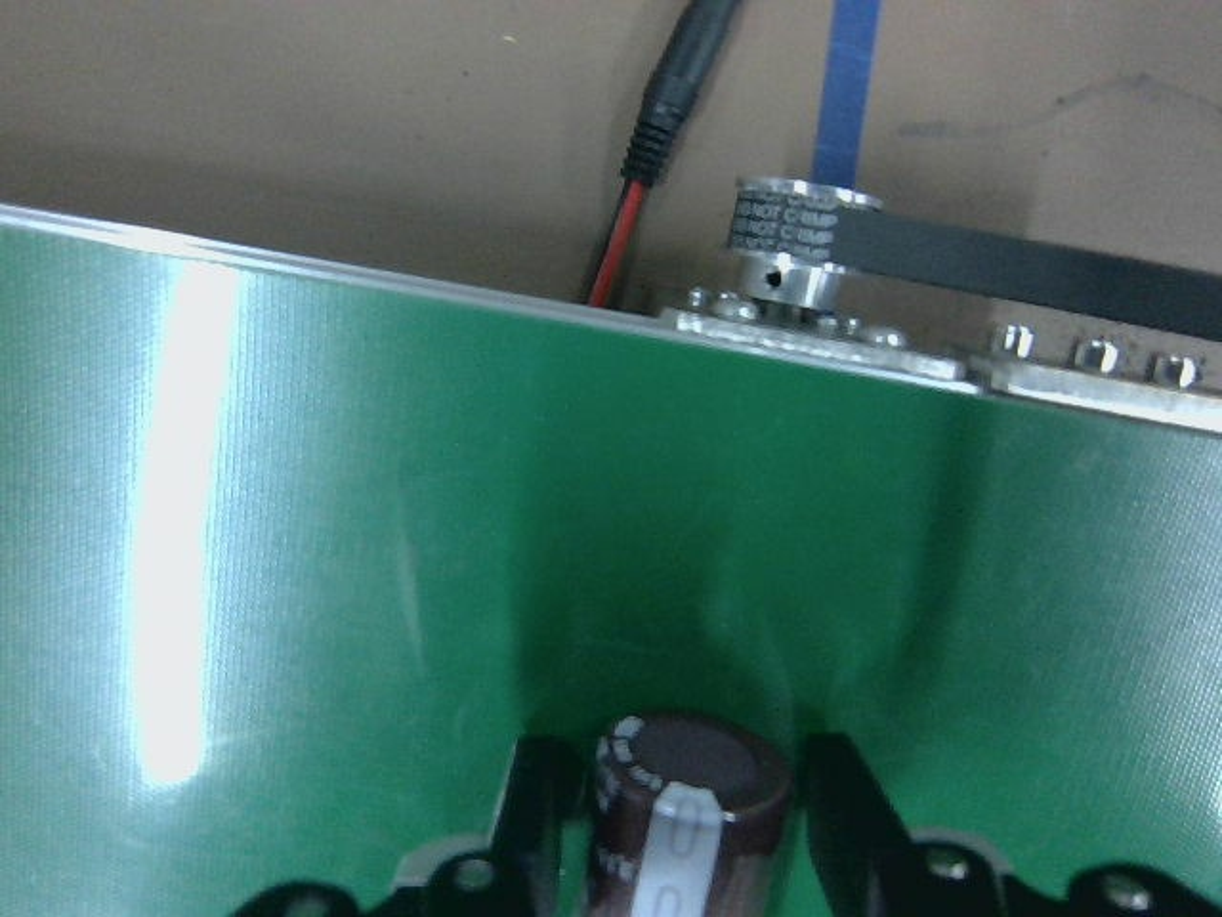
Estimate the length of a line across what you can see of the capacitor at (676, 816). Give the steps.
Real span ≈ 2.9 cm
Opposite edges: (596, 811), (783, 824)
Apparent span = √((783 - 596)² + (824 - 811)²) = 187 px
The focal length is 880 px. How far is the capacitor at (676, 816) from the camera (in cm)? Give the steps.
Distance from the camera = focal length × real span / apparent span = 880 × 2.9 / 187 = 13.6 cm
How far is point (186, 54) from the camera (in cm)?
18.5
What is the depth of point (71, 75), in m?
0.186
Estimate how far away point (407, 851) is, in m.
0.151
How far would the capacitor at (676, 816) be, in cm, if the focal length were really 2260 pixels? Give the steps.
Distance from the camera = focal length × real span / apparent span = 2260 × 2.9 / 187 = 35.0 cm
